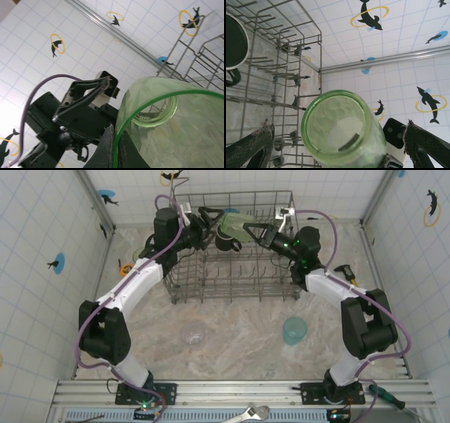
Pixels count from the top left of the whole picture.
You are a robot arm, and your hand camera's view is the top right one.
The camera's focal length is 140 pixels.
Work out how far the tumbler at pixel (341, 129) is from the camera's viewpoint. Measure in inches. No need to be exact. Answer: About 4 in.
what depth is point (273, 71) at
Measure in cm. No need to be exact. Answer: About 43 cm.
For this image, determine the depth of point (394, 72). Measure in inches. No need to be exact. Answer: About 29 in.
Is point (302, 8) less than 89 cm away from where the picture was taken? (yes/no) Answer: Yes.
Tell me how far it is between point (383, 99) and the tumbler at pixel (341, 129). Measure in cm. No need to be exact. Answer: About 67 cm.
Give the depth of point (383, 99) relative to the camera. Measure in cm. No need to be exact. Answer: About 73 cm.
